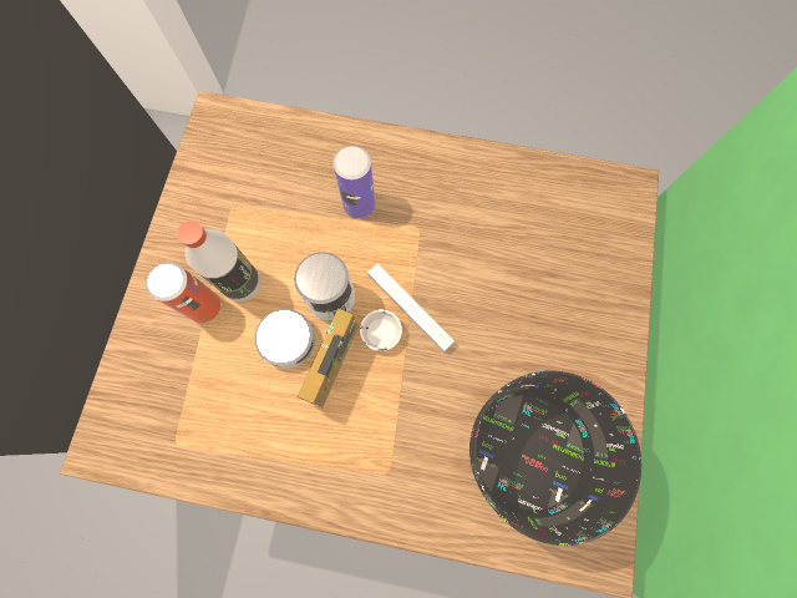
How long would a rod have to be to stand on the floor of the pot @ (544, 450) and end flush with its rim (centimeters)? 13.2 cm.
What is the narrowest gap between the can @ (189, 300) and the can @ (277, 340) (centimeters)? 7.5 cm.
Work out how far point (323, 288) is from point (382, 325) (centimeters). 13.5 cm.
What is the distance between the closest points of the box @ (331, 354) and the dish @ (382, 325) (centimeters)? 0.6 cm.
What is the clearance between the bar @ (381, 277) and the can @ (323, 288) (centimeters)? 3.1 cm.
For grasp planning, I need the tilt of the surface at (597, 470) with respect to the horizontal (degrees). 79 degrees.
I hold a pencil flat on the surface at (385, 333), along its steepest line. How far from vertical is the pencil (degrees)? 90 degrees.
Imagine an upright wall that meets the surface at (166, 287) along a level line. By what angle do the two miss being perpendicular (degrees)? 0 degrees.
